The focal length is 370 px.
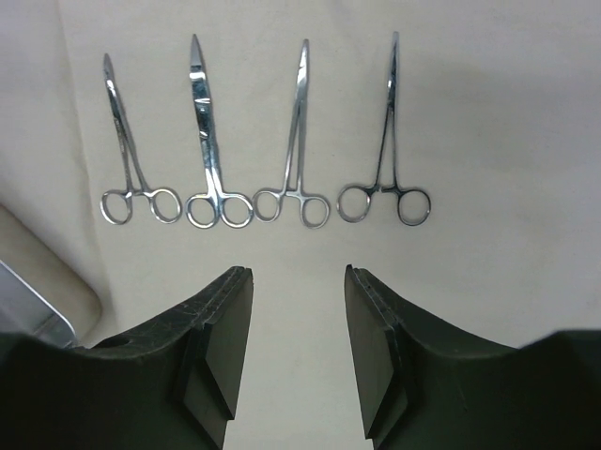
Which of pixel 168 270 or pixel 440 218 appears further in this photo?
pixel 168 270

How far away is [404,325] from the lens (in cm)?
8.4

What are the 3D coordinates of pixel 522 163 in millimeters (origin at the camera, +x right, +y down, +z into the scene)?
(148, -40, 242)

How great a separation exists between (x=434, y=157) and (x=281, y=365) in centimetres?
21.5

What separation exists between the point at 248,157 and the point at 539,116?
0.629ft

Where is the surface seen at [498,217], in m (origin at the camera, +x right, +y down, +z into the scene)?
(0.139, -0.005, 0.257)

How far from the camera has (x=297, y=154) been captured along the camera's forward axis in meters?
0.258

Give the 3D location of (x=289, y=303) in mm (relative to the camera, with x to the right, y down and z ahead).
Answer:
(-7, 65, 301)

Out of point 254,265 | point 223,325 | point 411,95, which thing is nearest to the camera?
point 223,325

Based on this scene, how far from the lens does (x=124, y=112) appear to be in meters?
0.261

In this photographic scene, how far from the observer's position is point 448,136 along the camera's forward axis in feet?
0.794

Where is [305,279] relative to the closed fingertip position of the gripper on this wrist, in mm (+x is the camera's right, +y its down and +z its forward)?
(9, 26, 143)

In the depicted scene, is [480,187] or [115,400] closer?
[115,400]

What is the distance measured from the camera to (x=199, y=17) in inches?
9.19

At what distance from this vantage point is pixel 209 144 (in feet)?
0.860

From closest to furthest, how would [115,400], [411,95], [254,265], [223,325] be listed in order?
1. [115,400]
2. [223,325]
3. [411,95]
4. [254,265]

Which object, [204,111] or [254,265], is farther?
[254,265]

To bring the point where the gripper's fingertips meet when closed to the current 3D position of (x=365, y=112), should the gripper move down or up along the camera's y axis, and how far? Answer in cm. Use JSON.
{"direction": "up", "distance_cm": 9.2}

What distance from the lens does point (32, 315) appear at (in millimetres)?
337

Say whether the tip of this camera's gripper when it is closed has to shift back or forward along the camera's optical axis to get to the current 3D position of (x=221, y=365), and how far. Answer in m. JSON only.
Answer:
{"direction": "back", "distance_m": 0.052}

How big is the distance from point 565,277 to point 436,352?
0.269 meters

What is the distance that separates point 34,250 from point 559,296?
0.420m

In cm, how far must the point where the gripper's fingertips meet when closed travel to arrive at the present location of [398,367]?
8.0

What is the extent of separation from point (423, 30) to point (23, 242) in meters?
0.347

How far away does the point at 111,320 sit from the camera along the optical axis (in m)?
0.329

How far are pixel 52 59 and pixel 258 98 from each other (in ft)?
0.483

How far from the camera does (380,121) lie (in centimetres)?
24.4
